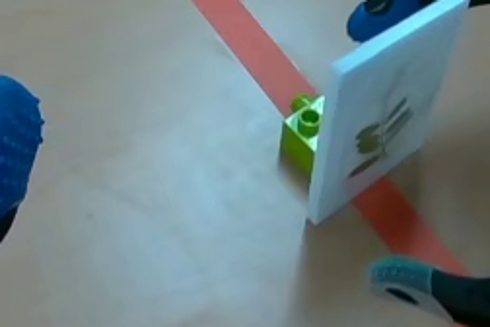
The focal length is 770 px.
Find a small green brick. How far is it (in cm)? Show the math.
Location: (300, 131)
Endpoints: (294, 165), (306, 96)
Span in pixels = √((306 - 294)² + (165 - 96)²) = 70 px
Physical span ≈ 2.8 cm
Distance = focal length · physical span / span in pixels = 770 · 2.8 / 70 = 30.8 cm
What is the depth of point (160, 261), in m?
0.283
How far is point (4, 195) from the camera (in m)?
0.103
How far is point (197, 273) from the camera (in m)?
0.281
